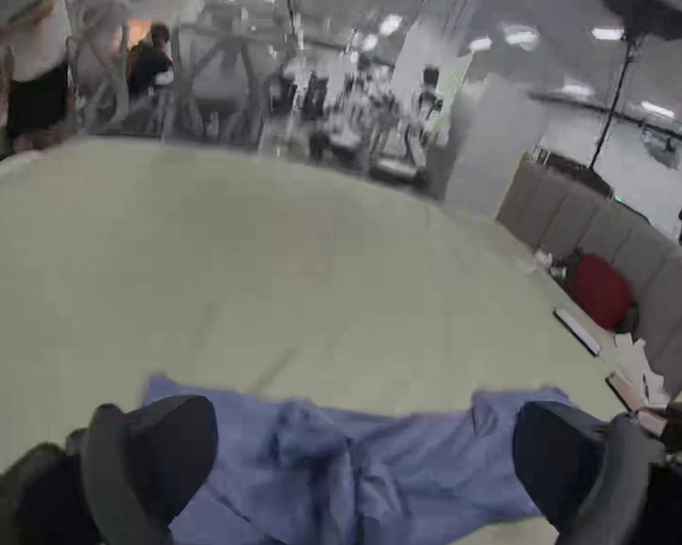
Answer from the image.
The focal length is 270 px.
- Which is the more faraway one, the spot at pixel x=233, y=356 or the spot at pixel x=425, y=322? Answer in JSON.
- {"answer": "spot at pixel x=425, y=322"}
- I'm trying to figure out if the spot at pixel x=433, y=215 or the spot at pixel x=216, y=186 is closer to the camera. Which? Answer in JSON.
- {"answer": "spot at pixel x=216, y=186"}
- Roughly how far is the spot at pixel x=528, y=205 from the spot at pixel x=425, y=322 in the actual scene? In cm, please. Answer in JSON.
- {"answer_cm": 99.0}
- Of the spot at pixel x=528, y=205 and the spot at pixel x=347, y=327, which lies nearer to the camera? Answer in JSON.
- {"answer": "spot at pixel x=347, y=327"}
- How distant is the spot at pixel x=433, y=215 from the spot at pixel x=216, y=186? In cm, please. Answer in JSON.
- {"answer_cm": 66.3}
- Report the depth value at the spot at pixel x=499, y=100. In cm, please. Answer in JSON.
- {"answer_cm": 234.8}
